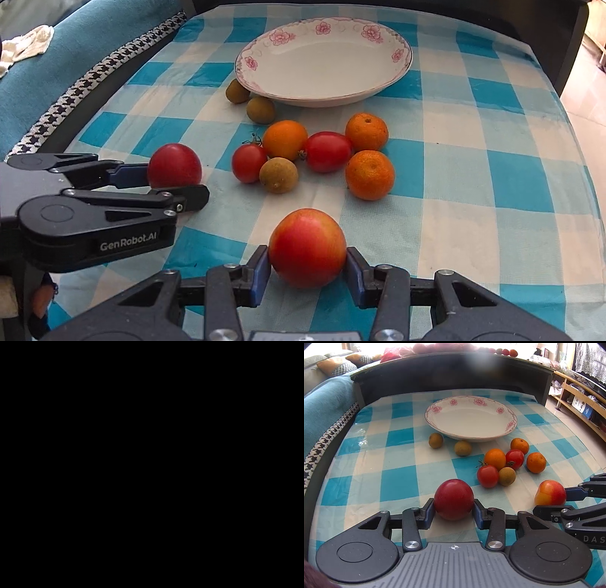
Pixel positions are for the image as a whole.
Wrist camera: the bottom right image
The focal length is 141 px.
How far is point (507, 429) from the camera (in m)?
0.245
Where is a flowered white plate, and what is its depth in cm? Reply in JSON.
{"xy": [509, 426], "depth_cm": 24.8}
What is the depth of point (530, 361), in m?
0.284
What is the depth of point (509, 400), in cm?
37.7
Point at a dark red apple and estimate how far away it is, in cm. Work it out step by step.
Position in the image: (453, 498)
Edges: (453, 478), (453, 520)
Size in the image = 520 − 478 = 42 px
True size ≈ 4.1 cm
Depth = focal length × true size ÷ size in the image = 141 × 4.1 ÷ 42 = 13.8 cm
